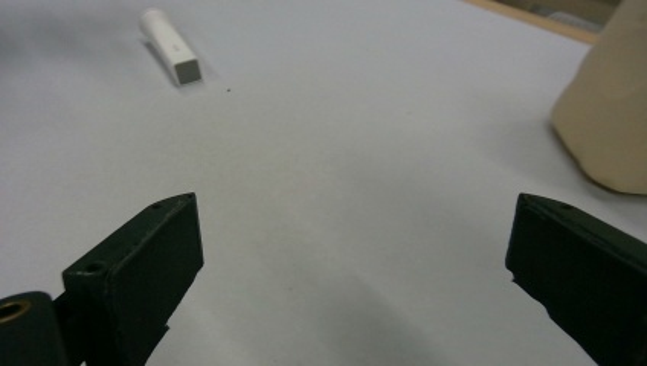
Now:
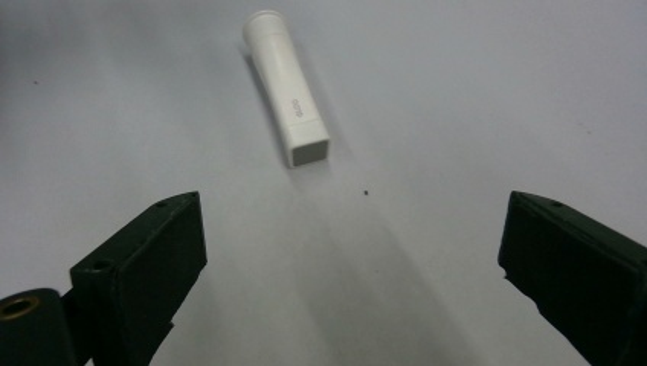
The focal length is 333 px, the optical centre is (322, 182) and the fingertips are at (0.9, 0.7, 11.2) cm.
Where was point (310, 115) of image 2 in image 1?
[184, 49]
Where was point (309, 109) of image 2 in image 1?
[183, 47]
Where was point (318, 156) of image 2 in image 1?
[195, 77]
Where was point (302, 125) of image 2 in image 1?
[179, 54]
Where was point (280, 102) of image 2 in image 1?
[164, 48]
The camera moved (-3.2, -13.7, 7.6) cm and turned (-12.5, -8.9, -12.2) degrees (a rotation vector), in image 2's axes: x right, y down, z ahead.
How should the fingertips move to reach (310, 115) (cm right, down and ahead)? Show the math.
In image 1: (184, 49)
Lens distortion: small
With the camera's turn undone = (184, 49) rotated by (12.5, 8.9, 12.2) degrees = (269, -60)
Disparity in y = -60 - 115 = -175 px
Pixels from centre = -60 - 182 = -242 px
Depth = (focal length × move down - pixels from centre × move ahead) / disparity = (333 × (-13.7) - (-242) × 7.6) / (-175) = (-4562.1 - (-1839.2)) / (-175) = -2722.9 / (-175) = 15.6 cm
Right of the camera = (x - centre x) × depth / focal length = (310 - 322) × 15.6 / 333 = -0.6 cm
Down from the camera = (y - centre y) × depth / focal length = (115 - 182) × 15.6 / 333 = -3.1 cm
From the fingertips = (right, down, depth) - fingertips = (-0.6, -3.1, 15.6) - (0.9, 0.7, 11.2) = (-1.5, -3.8, 4.4) cm
If I closed now, would that point be between the fingertips? no
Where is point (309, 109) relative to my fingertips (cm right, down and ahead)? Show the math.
In image 1: (183, 47)
Lens distortion: small
With the camera's turn undone = (183, 47) rotated by (12.5, 8.9, 12.2) degrees = (268, -62)
Disparity in y = -62 - 109 = -171 px
Pixels from centre = -62 - 182 = -244 px
Depth = (focal length × move down - pixels from centre × move ahead) / disparity = (333 × (-13.7) - (-244) × 7.6) / (-171) = (-4562.1 - (-1854.4)) / (-171) = -2707.7 / (-171) = 15.8 cm
Right of the camera = (x - centre x) × depth / focal length = (309 - 322) × 15.8 / 333 = -0.6 cm
Down from the camera = (y - centre y) × depth / focal length = (109 - 182) × 15.8 / 333 = -3.5 cm
From the fingertips = (right, down, depth) - fingertips = (-0.6, -3.5, 15.8) - (0.9, 0.7, 11.2) = (-1.5, -4.2, 4.6) cm
If I closed now, would that point be between the fingertips? no
